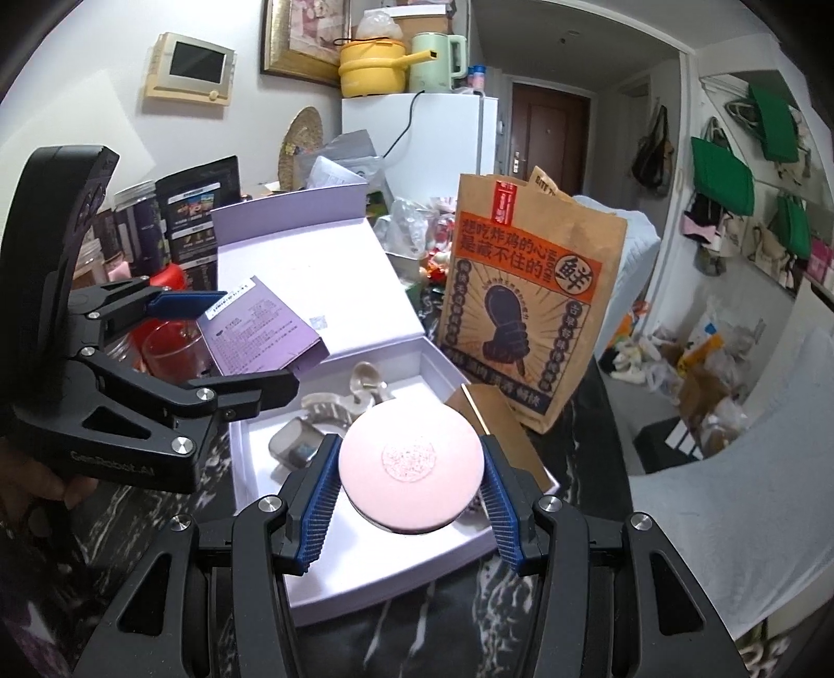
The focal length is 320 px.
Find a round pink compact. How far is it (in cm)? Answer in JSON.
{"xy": [409, 464], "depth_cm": 10.1}
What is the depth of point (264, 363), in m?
0.140
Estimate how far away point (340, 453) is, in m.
0.104
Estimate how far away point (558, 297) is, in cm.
24.8
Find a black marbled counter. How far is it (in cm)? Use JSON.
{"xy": [417, 631], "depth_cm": 16.5}
